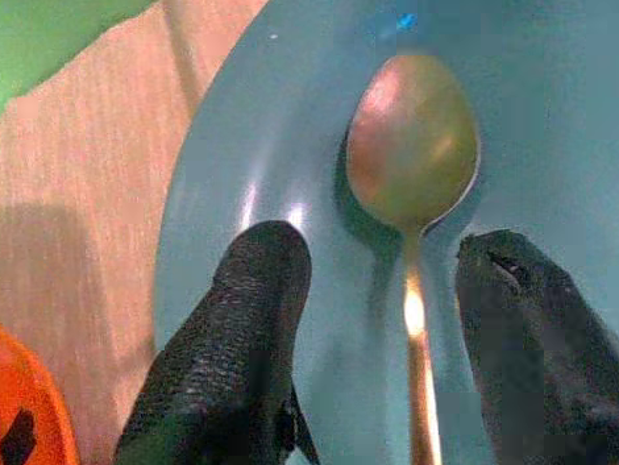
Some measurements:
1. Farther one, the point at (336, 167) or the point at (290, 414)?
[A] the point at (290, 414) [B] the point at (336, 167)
[B] the point at (336, 167)
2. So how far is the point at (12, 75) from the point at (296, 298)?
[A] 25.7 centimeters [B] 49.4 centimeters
[A] 25.7 centimeters
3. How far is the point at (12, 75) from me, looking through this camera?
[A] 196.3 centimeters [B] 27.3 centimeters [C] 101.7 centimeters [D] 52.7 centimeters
[B] 27.3 centimeters
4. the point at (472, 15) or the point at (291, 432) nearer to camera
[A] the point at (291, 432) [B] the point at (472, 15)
[A] the point at (291, 432)
